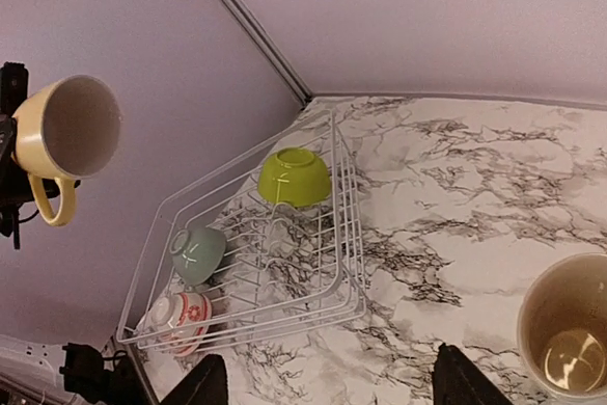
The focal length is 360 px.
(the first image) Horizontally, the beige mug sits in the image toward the left.
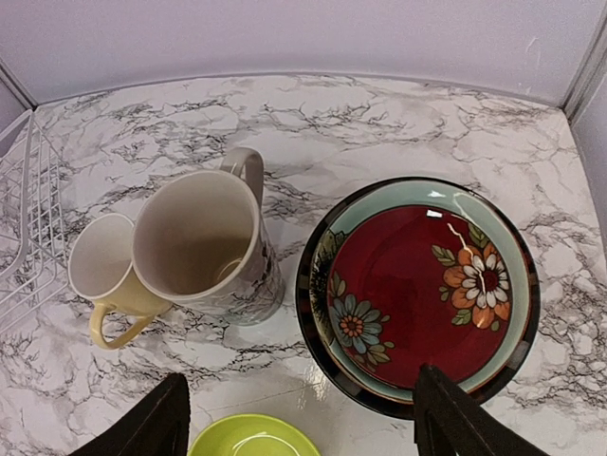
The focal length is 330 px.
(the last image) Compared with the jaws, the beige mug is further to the left in the image.
